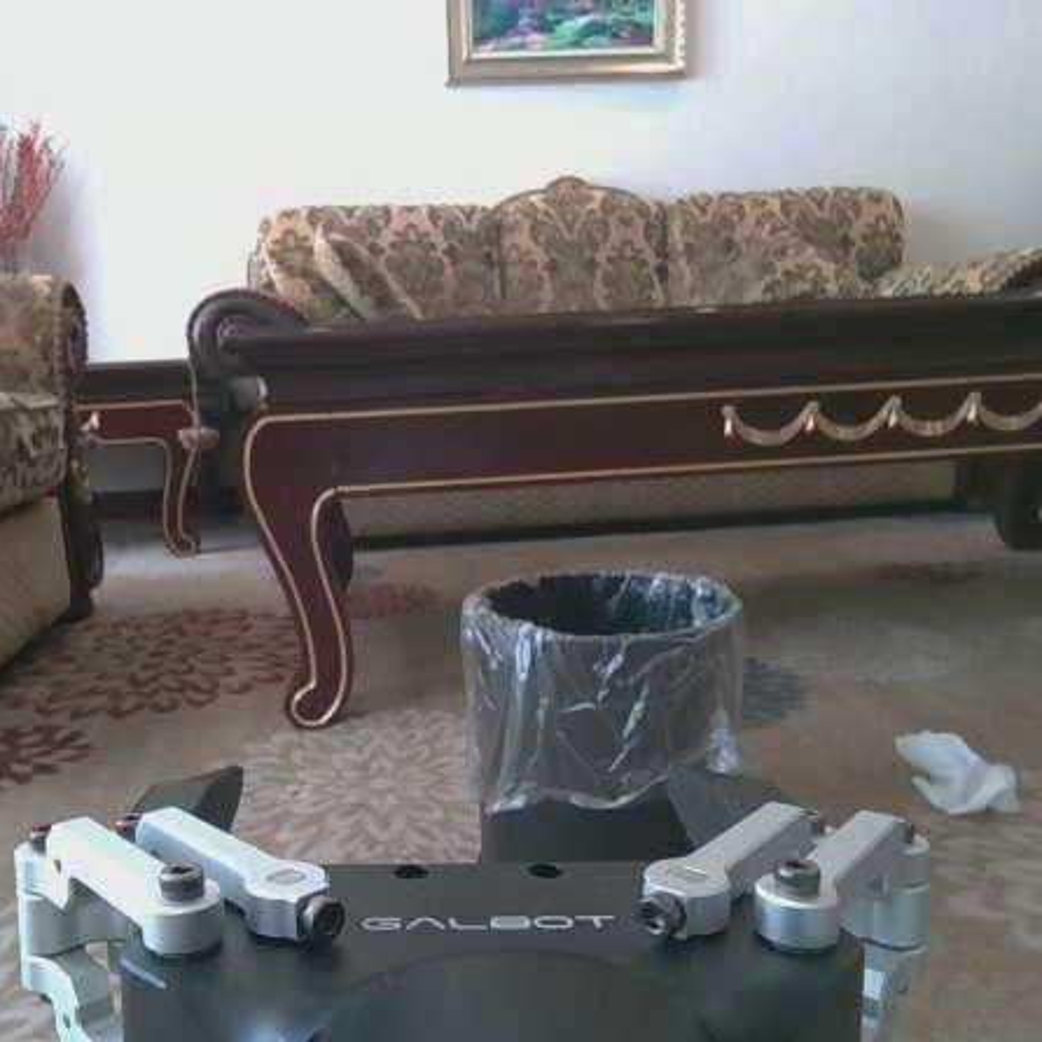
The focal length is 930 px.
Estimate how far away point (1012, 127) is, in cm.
310.8
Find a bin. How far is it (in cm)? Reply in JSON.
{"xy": [601, 690], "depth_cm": 67.0}
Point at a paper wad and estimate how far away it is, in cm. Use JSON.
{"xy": [956, 772], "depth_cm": 90.9}
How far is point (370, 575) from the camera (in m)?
2.108
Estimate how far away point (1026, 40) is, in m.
3.062
